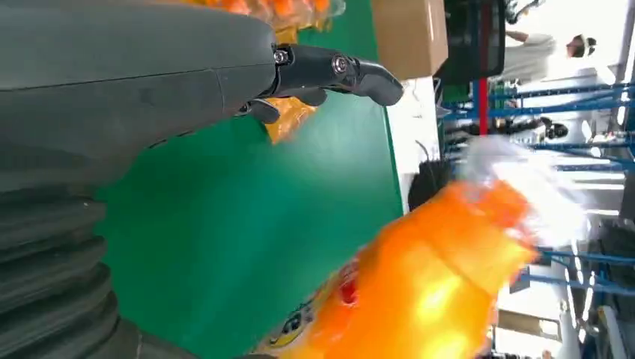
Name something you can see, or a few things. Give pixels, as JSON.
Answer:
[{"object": "bottle", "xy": [419, 292]}]

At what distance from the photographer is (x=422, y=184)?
996 millimetres

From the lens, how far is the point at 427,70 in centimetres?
73.6

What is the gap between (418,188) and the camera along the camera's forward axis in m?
0.999

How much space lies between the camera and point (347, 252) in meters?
0.623

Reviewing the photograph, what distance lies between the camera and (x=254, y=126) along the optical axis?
40.0 centimetres
